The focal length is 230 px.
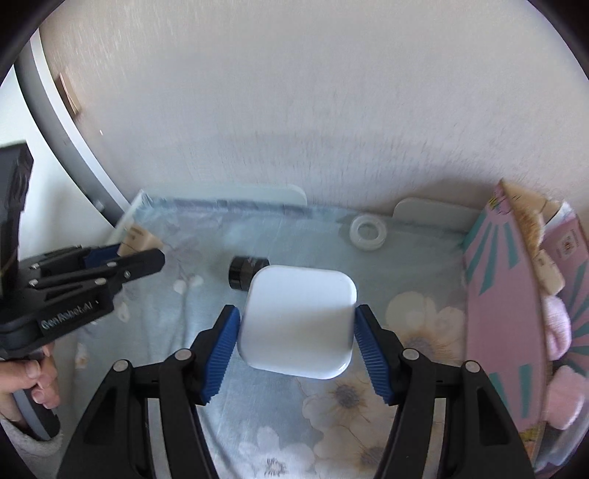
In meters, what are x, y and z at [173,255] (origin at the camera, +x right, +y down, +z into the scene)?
(-0.165, 0.007, 0.276)

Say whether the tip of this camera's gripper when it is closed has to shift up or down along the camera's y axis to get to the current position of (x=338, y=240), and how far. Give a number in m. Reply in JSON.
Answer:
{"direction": "up", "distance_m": 0.046}

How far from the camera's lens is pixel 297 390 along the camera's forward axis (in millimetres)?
172

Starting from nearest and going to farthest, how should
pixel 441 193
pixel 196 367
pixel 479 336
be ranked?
pixel 196 367 < pixel 479 336 < pixel 441 193

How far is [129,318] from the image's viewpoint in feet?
0.76

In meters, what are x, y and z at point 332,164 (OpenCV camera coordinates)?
(0.039, -0.087, 0.217)

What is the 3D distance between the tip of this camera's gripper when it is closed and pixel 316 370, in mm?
37

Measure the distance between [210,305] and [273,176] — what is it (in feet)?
0.53

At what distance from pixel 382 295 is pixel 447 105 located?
186mm

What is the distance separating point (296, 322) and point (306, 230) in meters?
0.16

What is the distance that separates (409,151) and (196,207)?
289 mm

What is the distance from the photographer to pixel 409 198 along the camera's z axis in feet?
0.73

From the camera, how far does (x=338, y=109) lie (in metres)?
0.16

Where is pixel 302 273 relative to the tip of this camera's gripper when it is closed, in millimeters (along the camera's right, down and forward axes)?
(3, -22, 4)

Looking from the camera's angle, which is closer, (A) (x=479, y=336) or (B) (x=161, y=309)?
(A) (x=479, y=336)

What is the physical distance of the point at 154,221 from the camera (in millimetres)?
316

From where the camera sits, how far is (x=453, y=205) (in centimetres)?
20.8

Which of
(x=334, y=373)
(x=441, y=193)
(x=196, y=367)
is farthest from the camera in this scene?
(x=441, y=193)

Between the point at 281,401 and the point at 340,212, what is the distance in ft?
0.70

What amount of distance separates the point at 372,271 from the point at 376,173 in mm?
100

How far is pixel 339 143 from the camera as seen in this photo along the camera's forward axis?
0.635ft

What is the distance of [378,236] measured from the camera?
0.778ft

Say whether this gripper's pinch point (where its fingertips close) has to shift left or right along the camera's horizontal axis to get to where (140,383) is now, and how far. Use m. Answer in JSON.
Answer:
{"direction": "left", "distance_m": 0.057}

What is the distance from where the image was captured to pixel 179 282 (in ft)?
0.83

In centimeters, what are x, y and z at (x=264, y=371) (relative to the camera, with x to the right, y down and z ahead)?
(-2.8, 11.2, 18.5)

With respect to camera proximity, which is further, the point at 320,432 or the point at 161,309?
the point at 161,309

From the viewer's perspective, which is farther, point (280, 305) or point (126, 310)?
point (126, 310)
